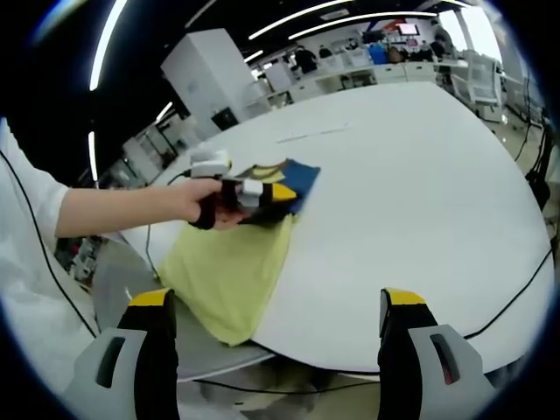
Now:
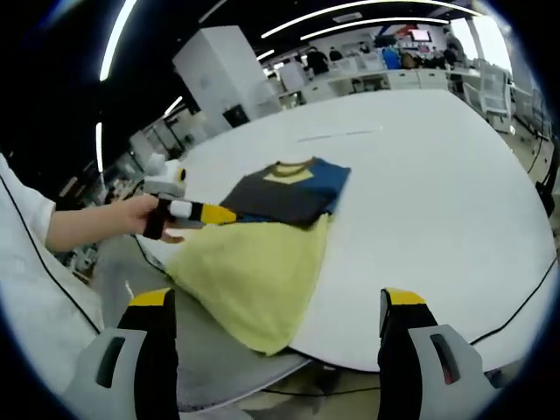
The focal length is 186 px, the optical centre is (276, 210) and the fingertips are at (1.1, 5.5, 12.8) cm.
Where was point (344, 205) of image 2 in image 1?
[310, 204]
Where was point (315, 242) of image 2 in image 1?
[278, 242]
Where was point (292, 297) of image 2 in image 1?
[255, 294]
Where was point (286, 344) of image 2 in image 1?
[249, 337]
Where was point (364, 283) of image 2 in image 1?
[333, 281]
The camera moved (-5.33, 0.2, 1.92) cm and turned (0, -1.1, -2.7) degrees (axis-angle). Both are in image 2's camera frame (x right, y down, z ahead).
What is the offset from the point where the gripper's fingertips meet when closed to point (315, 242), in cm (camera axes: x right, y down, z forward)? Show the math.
Same point in image 1: (278, 242)
Lens distortion: small
Corrected for the turn = (278, 242) rotated by (0, 1.1, 2.7) degrees = (280, 242)
Parallax in x = 280 - 315 = -35 px
Pixels from centre = 280 - 276 = 4 px
Depth = (focal length * move right - pixels from centre * move ahead) / parallax = (186 * (-5.33) - 4 * 1.92) / (-35) = (-991.38 - 7.68) / (-35) = -999.06 / (-35) = 28.5 cm
Right of the camera: about 6.1 cm
Down from the camera: about 5.1 cm
Offset = (right, down, depth) - fingertips = (6.1, 5.1, 28.5) - (1.1, 5.5, 12.8) = (5.0, -0.4, 15.7) cm
Between the fingers? no
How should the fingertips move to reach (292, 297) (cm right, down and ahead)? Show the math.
Same point in image 1: (255, 294)
Lens distortion: too large to triangulate
Depth: about 23.2 cm
Right of the camera: about 2.2 cm
Down from the camera: about 11.9 cm
Offset = (right, down, depth) - fingertips = (2.2, 11.9, 23.2) - (1.1, 5.5, 12.8) = (1.1, 6.4, 10.4) cm
Between the fingers? no
